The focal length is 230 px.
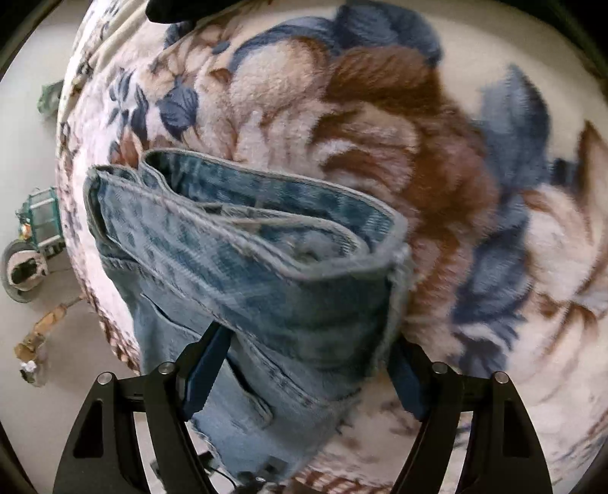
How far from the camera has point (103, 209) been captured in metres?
0.090

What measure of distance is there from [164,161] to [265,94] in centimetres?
8.6

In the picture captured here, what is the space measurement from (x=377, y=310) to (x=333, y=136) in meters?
0.067

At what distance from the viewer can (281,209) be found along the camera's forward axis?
0.108 m

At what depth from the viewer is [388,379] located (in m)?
0.118

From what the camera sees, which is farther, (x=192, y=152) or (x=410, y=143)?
(x=192, y=152)

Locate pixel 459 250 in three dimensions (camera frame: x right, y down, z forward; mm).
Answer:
(63, -3, 79)

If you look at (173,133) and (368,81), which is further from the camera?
(173,133)

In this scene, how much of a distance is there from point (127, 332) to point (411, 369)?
394 mm

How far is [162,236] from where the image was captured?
2.99 inches

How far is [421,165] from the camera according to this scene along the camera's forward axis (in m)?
0.073

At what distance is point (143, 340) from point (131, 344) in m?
0.169

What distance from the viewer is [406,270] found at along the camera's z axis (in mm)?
63

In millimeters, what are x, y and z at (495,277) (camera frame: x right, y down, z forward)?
(81, 8, 74)

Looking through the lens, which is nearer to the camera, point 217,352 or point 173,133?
point 217,352

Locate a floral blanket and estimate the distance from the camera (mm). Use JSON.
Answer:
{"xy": [380, 113], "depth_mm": 71}

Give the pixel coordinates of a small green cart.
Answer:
[38, 220]

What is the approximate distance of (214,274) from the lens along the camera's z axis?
6.7cm

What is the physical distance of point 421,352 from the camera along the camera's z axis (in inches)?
3.18
